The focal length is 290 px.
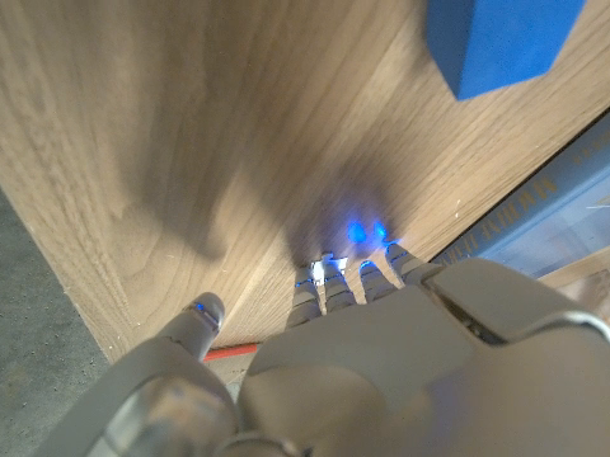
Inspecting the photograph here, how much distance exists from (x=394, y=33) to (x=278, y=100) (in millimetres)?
38

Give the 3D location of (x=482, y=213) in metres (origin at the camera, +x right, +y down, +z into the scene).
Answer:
(0.124, -0.009, 0.187)

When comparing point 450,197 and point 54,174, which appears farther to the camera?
point 450,197

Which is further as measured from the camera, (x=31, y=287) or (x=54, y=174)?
(x=31, y=287)

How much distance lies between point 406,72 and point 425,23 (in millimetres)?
13

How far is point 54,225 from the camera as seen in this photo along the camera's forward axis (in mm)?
128

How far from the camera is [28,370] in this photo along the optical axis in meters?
0.729

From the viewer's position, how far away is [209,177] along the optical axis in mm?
117

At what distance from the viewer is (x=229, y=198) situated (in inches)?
5.13

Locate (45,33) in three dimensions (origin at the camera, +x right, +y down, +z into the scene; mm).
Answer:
(-57, -40, 71)

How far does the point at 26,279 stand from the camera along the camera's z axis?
0.796 meters

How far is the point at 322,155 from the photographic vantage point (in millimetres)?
115

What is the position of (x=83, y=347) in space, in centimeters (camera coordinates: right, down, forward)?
(-55.4, 27.7, 78.0)

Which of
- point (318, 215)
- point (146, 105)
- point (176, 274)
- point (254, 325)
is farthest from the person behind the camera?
point (254, 325)

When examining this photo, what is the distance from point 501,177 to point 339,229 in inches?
3.75

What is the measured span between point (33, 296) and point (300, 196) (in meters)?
0.951

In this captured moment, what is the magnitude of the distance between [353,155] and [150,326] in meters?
0.231

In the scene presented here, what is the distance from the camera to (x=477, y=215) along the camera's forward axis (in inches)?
7.33

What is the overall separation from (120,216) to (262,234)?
6.3 cm

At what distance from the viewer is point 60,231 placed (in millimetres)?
133

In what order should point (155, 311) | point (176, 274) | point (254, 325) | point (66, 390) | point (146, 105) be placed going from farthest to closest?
point (66, 390), point (254, 325), point (155, 311), point (176, 274), point (146, 105)

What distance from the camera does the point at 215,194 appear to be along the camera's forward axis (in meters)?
0.127

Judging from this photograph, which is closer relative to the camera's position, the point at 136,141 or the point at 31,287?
the point at 136,141
